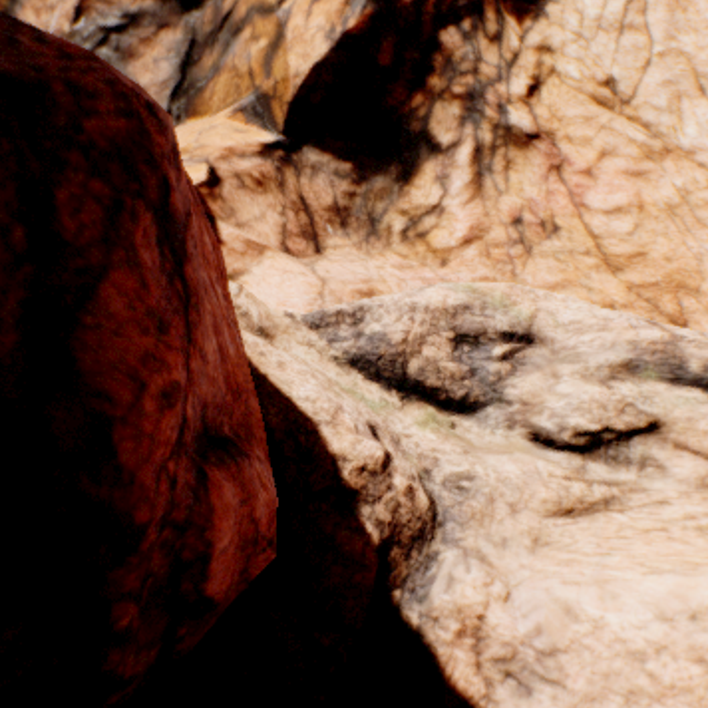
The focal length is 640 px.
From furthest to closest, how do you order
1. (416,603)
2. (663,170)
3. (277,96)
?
(663,170)
(277,96)
(416,603)

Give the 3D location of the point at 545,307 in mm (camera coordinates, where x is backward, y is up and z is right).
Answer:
(-7411, 501, 2170)

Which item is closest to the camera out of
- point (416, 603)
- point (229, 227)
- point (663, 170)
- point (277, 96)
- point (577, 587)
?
point (577, 587)

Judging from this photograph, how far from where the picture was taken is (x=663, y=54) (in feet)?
53.4

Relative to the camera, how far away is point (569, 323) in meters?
7.26

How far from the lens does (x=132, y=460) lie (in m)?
2.28

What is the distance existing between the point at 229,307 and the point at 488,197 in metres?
9.68

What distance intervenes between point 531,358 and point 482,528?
2.07 meters

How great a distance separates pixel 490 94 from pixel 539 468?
10.6 m

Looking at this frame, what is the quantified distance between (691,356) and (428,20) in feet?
34.3

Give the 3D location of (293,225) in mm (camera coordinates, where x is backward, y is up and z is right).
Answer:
(-11669, 2278, -1137)

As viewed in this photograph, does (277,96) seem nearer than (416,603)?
No

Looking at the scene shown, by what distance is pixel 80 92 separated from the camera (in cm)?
266

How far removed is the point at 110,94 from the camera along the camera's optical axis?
9.05 ft

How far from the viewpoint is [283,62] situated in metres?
13.1

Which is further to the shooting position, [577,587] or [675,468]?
[675,468]

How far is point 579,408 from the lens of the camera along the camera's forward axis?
628 cm

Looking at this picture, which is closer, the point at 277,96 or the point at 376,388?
the point at 376,388

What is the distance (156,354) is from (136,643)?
128 cm

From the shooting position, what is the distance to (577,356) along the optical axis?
6859 mm

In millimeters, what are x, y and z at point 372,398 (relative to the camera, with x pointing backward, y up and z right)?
(-6792, -505, 182)

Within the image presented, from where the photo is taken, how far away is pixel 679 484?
5.80m

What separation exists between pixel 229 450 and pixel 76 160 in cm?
162
